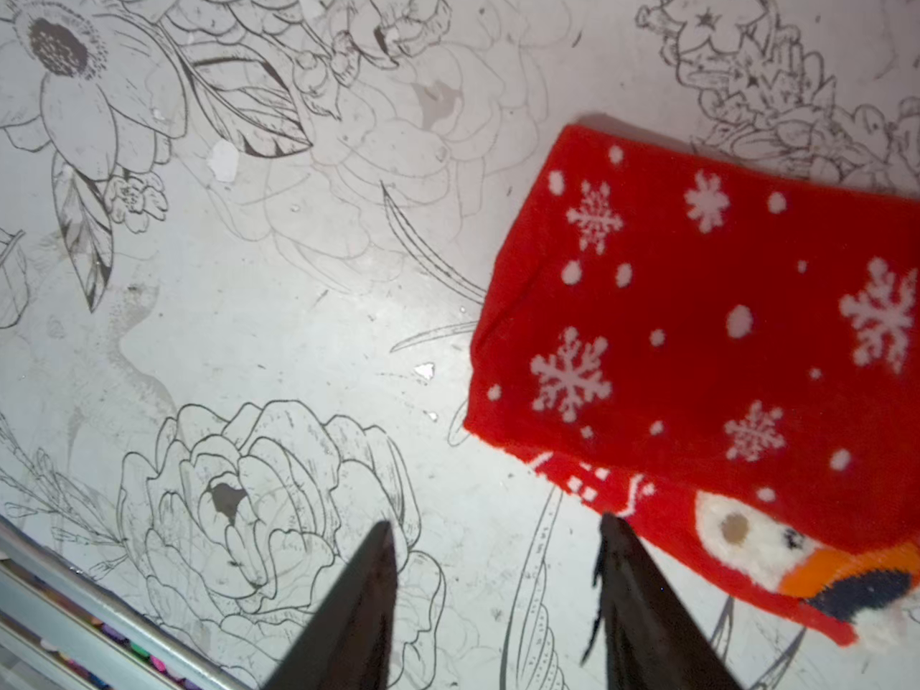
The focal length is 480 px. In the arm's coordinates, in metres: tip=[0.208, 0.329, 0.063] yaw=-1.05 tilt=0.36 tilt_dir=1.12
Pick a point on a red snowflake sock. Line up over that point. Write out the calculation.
Red snowflake sock: at (747, 344)
Going straight down, the gripper lands at: (528, 452)
Error right in the picture ≈ 0.053 m
Error up in the picture ≈ 0.031 m
Picture right, in the arm's axes = (cos(yaw), sin(yaw)) = (cos(-1.05), sin(-1.05)) = (0.498, -0.867)
Picture up, in the arm's axes = (-sin(yaw), cos(yaw)) = (0.867, 0.498)
Move = error right · picture right + error up · picture up = 0.053 · (0.498, -0.867) + 0.031 · (0.867, 0.498) = (0.053, -0.031) m
Target = tip + move = (0.208, 0.329) + (0.053, -0.031) = (0.261, 0.298) m
Distance to move = √(0.053² + (-0.031)²) = 0.061 m
Lined up to begin with (within 0.02 m)? 0.061 ≥ 0.02, so no
